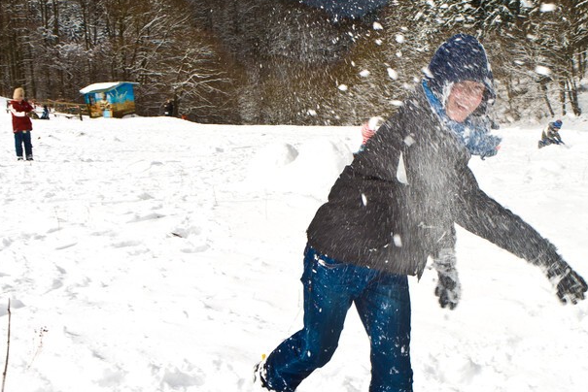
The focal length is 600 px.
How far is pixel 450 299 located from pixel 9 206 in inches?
274

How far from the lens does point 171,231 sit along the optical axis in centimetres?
671

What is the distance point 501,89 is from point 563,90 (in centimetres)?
765

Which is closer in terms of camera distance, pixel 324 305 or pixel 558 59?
pixel 324 305

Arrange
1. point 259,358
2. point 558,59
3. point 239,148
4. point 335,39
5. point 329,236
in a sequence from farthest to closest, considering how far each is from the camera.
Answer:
point 335,39 → point 558,59 → point 239,148 → point 259,358 → point 329,236

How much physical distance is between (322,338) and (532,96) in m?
51.9

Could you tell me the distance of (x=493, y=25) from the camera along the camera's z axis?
130ft

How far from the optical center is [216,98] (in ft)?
189

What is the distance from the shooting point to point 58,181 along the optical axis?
10604 mm

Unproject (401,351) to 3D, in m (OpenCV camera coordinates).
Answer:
(0.49, 0.70, 2.63)

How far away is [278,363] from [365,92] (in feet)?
135

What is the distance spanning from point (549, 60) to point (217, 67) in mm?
31483

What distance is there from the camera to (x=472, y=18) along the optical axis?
34.2 meters

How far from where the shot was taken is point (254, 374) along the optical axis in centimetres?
342

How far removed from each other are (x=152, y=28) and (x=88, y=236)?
5146cm

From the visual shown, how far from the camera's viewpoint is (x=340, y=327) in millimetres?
2795

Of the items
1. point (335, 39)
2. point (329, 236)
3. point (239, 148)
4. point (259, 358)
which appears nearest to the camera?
point (329, 236)

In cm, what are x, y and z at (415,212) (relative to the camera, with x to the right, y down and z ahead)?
(55, 7, 266)

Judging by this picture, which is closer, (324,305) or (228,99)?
(324,305)

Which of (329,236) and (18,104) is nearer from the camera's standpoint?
(329,236)

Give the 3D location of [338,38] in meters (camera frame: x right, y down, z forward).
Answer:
(3.94, -13.68, 51.44)

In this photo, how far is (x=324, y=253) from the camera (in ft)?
8.76

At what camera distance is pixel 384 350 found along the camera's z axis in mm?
2636
